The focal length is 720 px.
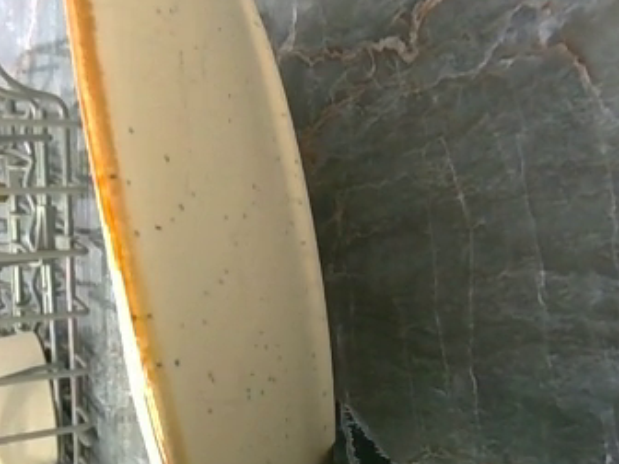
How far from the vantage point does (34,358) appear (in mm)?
384

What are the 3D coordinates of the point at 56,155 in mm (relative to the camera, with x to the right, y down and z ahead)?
(-136, -40, 390)

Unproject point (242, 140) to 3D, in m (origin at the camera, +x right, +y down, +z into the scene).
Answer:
(-0.009, -0.012, 0.097)

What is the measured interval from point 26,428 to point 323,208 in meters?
0.263

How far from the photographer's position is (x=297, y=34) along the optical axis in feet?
0.618

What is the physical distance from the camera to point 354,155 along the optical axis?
0.169 meters

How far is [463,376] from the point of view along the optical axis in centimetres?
14.1

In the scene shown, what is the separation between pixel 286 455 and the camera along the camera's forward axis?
0.306ft

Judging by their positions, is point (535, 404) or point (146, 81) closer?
point (146, 81)

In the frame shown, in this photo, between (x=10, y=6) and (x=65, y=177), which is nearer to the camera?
(x=65, y=177)

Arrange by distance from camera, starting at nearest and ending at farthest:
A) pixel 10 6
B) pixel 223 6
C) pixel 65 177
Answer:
pixel 223 6 < pixel 65 177 < pixel 10 6

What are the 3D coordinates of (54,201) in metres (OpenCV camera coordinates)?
(-0.141, -0.016, 0.400)

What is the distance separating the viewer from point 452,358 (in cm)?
14.3

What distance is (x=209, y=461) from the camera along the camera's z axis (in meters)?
0.076

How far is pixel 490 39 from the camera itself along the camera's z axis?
13.4 centimetres

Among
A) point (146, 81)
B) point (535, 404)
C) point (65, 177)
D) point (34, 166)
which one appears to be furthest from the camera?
point (34, 166)

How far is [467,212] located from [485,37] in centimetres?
3.2

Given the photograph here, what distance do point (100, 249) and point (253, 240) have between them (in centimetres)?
25.9

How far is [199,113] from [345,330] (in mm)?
97

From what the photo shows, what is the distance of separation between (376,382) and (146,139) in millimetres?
104

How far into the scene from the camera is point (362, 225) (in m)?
0.168

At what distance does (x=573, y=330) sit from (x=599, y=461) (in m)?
0.022
